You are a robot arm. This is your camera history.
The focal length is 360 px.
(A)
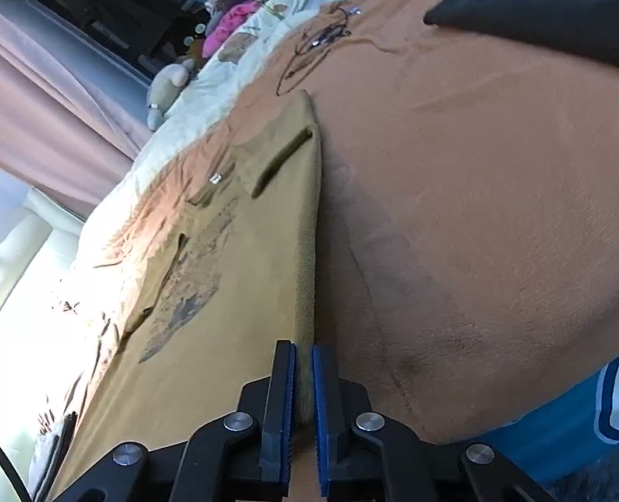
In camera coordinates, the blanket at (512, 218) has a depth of 0.164 m.
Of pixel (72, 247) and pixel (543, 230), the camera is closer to pixel (543, 230).
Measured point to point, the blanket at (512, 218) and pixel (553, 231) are 0.024 m apart.
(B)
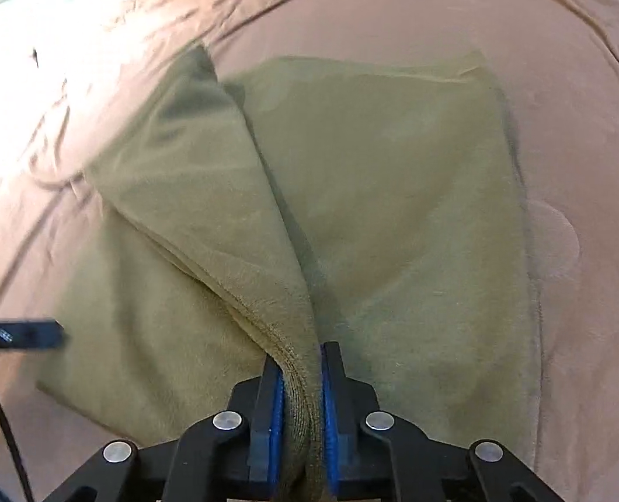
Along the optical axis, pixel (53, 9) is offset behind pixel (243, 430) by 0.845 m.
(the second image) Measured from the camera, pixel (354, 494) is 0.065 m away.
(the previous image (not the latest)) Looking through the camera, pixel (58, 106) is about 1.278 m away.
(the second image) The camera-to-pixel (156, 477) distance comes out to 0.062 m.
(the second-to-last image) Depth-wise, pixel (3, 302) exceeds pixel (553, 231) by 1.001 m.
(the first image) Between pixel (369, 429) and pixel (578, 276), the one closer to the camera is pixel (369, 429).
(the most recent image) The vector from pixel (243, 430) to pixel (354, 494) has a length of 0.029 m.
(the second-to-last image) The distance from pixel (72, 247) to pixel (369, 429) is 1.950 m.
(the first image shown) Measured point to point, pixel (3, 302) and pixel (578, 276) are 1.736 m apart.
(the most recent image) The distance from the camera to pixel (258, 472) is 0.066 m.
